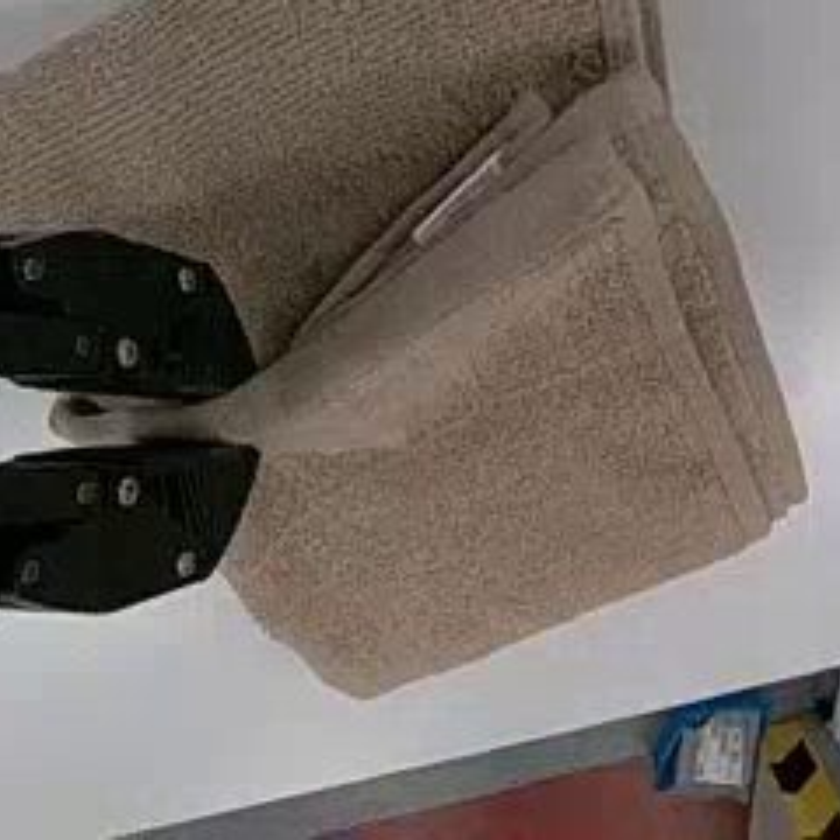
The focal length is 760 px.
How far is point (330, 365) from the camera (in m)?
0.189
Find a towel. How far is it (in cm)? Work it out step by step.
Pixel: (512, 411)
Opposite edges: (229, 575), (733, 251)
Span in pixels = sqrt((733 - 229)^2 + (575 - 251)^2) = 599 px
Real span: about 17.4 cm
Depth = focal length * real span / span in pixels = 760 * 17.4 / 599 = 22.1 cm
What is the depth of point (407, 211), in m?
0.201
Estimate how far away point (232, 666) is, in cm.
31.9
